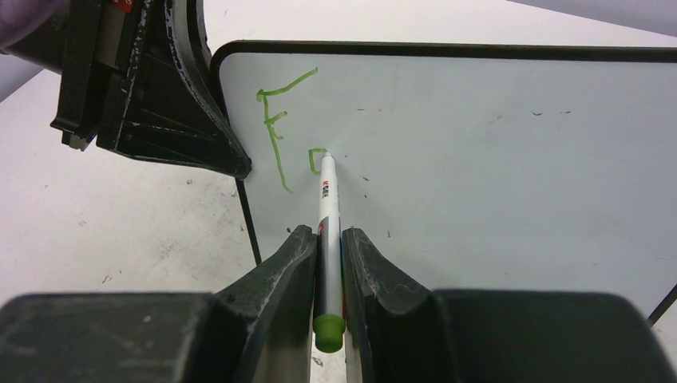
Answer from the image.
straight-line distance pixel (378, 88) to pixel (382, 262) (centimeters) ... 11
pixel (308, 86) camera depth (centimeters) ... 18
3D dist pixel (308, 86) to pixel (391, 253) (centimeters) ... 13
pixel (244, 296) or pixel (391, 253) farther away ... pixel (391, 253)
